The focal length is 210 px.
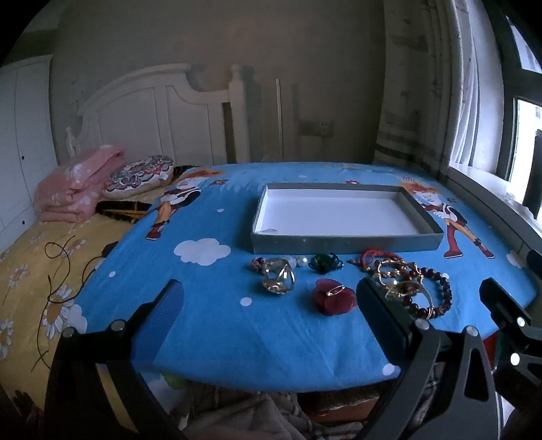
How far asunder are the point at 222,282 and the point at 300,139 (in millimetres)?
961

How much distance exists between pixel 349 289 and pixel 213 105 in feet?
3.48

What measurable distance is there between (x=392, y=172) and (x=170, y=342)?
684 millimetres

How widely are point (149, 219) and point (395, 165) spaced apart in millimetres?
862

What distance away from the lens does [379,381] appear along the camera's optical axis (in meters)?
0.13

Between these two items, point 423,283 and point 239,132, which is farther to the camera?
point 239,132

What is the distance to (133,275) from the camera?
0.818ft

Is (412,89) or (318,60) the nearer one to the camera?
(412,89)

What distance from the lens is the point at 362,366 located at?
141 mm

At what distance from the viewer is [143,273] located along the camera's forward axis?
25.3 cm

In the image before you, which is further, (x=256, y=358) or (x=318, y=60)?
(x=318, y=60)

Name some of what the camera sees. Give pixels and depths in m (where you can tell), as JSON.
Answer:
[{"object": "shallow grey box", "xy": [346, 242], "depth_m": 0.259}, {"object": "red cord bracelet", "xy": [371, 259]}, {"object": "dark red flower clip", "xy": [334, 298], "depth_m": 0.190}, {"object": "blue cartoon tablecloth", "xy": [237, 332], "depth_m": 0.184}, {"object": "dark red bead bracelet", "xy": [437, 298]}, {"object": "yellow flowered sheet", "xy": [24, 281]}]

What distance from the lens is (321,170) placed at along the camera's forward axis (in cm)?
56.6

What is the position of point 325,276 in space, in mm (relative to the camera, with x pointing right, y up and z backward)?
(66, -65, -241)

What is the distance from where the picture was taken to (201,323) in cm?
19.1

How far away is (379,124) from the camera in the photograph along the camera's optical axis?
2.489 ft

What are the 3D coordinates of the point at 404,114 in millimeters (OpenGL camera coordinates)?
(535, 434, -624)

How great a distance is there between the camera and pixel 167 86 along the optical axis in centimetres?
86.3
